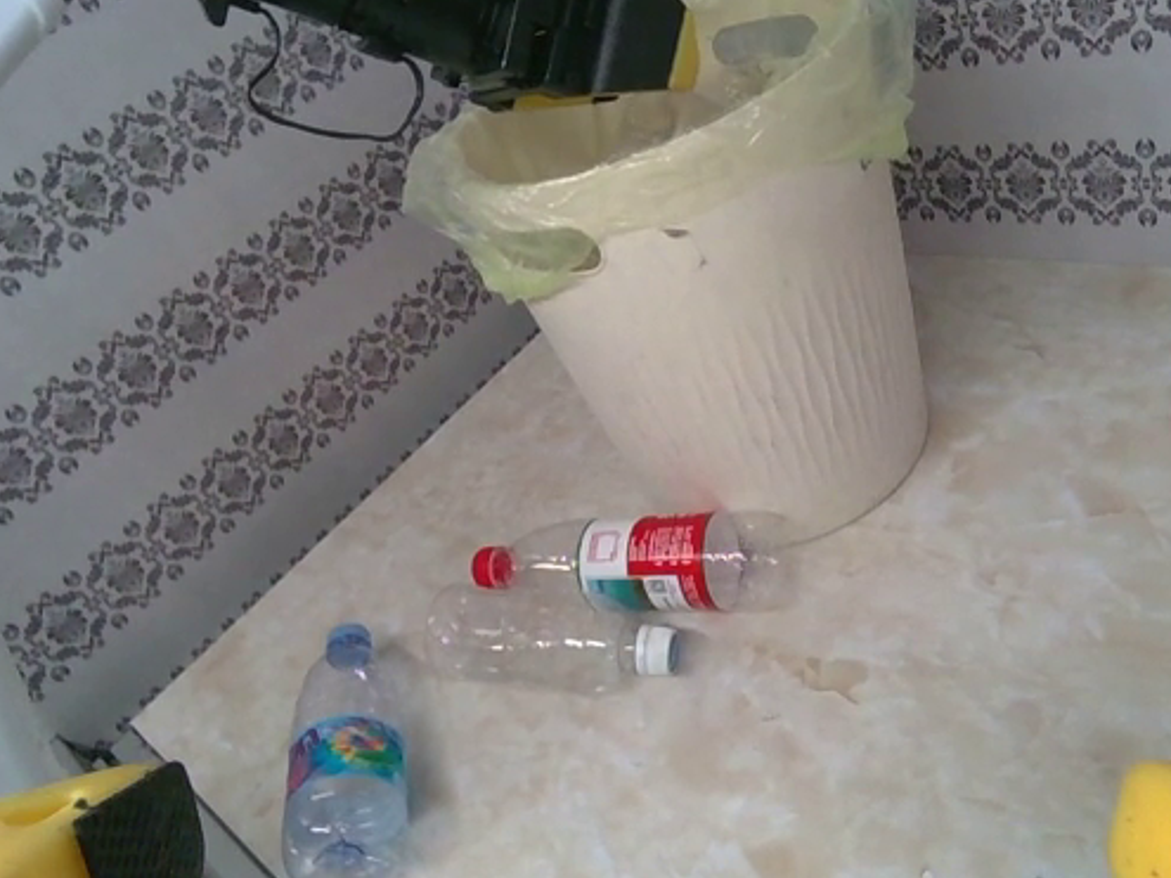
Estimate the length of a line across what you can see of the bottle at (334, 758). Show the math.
True span ≈ 6.7 cm
Endpoints: (289, 754), (402, 765)
Span in the image = √((402 - 289)² + (765 - 754)²) = 114 px
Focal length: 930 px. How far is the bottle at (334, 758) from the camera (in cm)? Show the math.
Distance = focal length · true span / span in the image = 930 · 6.7 / 114 = 54.7 cm
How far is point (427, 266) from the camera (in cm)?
95.9
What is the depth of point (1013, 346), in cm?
70.1
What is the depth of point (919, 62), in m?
0.717
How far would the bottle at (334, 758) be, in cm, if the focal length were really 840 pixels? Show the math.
Distance = focal length · true span / span in the image = 840 · 6.7 / 114 = 49.4 cm
